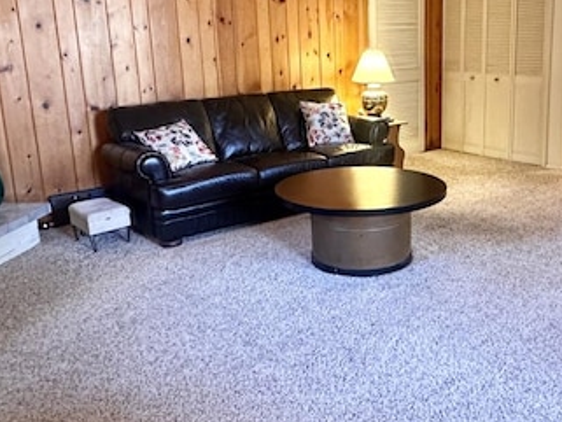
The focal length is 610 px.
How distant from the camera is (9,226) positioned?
398 cm

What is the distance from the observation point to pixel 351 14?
5.68 meters

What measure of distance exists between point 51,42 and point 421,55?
11.8 feet

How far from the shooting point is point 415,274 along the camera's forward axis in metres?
3.41

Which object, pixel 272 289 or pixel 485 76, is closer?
pixel 272 289

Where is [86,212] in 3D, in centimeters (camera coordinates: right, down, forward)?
(-120, 0, 410)

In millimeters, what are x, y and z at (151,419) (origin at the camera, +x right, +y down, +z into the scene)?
(-449, 743, 2360)

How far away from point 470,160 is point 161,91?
123 inches

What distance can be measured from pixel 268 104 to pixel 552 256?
258 centimetres

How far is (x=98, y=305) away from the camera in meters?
3.34

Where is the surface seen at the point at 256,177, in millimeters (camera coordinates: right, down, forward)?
(-153, -236, 4276)

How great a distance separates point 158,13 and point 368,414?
353 cm

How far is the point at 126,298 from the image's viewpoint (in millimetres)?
3398

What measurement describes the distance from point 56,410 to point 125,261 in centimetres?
152

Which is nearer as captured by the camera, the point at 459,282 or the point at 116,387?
the point at 116,387

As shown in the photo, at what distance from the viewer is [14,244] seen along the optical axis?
4.11 metres

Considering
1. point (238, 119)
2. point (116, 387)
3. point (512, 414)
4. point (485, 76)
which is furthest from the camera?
point (485, 76)

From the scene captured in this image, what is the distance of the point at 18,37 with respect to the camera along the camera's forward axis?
14.0 feet

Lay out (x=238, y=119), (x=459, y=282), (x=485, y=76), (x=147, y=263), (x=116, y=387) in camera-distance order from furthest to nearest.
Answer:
(x=485, y=76), (x=238, y=119), (x=147, y=263), (x=459, y=282), (x=116, y=387)

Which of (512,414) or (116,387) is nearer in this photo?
(512,414)

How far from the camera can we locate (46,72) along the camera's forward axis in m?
4.40

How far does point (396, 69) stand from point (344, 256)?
3.32 metres

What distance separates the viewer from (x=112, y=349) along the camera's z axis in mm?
2881
